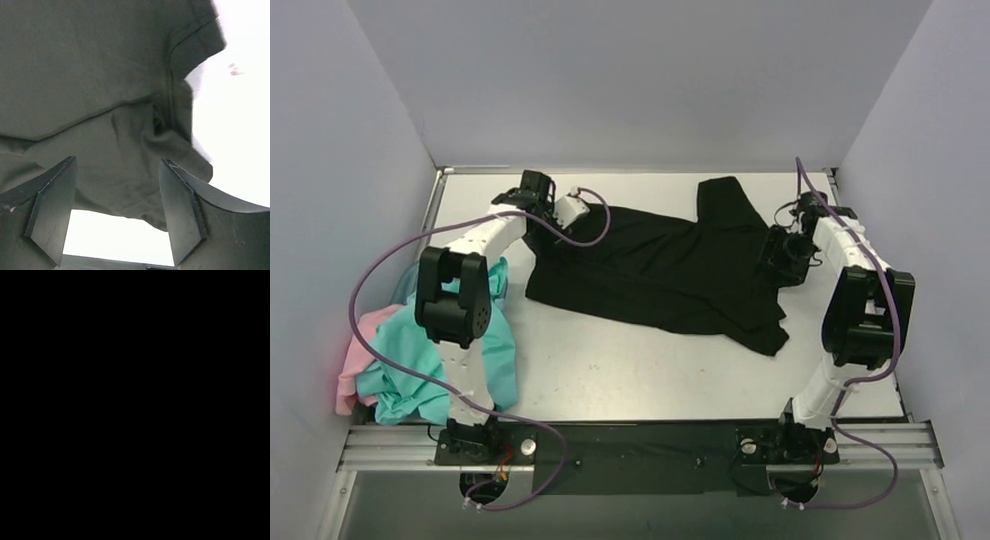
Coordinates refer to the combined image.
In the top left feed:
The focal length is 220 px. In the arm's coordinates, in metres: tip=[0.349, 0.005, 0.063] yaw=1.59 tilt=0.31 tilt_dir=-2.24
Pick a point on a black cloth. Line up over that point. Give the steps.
Black cloth: at (84, 84)
Spot straight below the gripper: (134, 117)
Offset right in the image ≈ -0.045 m
Offset up in the image ≈ 0.024 m
Image right, in the arm's axes = (cos(yaw), sin(yaw)) = (cos(1.59), sin(1.59)) = (-0.019, 1.000)
Image up, in the arm's axes = (-sin(yaw), cos(yaw)) = (-1.000, -0.019)
Move = offset right · image right + offset up · image up = -0.045 · (-0.019, 1.000) + 0.024 · (-1.000, -0.019) = (-0.023, -0.045) m
New position = tip + move = (0.349, 0.005) + (-0.023, -0.045) = (0.326, -0.040) m
Length of the move = √((-0.023)² + (-0.045)²) = 0.051 m
Lined up before moving (within 0.02 m)? 0.051 ≥ 0.02, so no
